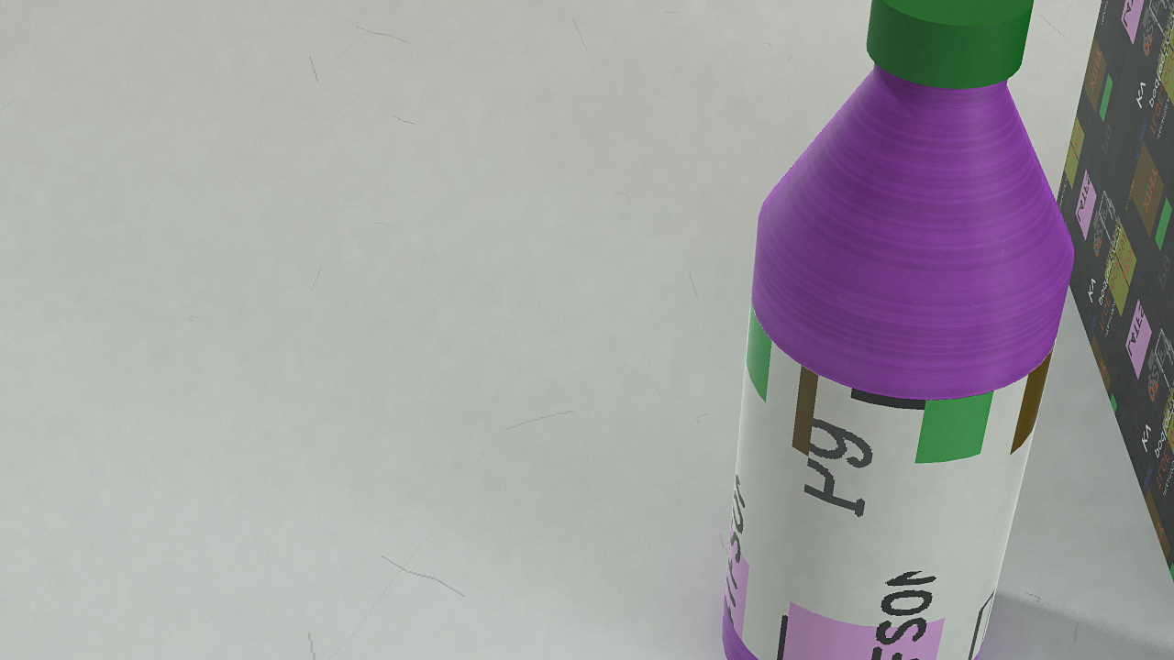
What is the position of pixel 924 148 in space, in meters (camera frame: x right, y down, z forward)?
(0.065, -0.035, 0.305)

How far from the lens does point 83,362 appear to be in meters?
0.50

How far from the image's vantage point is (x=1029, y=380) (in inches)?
12.99

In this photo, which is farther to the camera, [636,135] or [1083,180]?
[636,135]

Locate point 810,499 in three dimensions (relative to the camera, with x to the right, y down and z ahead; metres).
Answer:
(0.049, 0.037, 0.347)

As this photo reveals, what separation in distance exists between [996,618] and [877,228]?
0.511 feet

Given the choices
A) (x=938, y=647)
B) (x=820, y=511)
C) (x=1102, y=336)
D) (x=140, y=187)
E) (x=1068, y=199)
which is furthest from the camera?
(x=140, y=187)

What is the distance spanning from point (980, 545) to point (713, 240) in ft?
0.73

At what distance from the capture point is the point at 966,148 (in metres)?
0.30

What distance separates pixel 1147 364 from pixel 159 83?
0.40 meters

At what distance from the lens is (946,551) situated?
1.148 feet

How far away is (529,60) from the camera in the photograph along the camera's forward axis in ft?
2.17

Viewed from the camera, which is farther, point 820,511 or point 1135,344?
point 1135,344

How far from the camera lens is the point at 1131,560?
1.436 ft

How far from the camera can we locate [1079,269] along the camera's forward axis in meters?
0.53

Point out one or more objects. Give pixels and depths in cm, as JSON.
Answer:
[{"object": "bottle", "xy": [896, 353], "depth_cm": 31.5}]

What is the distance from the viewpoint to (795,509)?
352 mm

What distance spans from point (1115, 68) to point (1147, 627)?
177 millimetres
